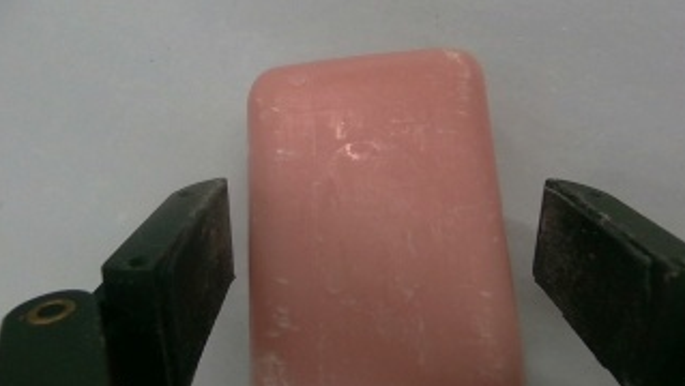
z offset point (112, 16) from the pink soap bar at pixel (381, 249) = 55 mm
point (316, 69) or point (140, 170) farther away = Point (140, 170)
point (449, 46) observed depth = 125 mm
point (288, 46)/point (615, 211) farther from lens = Point (288, 46)
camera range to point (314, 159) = 93 mm
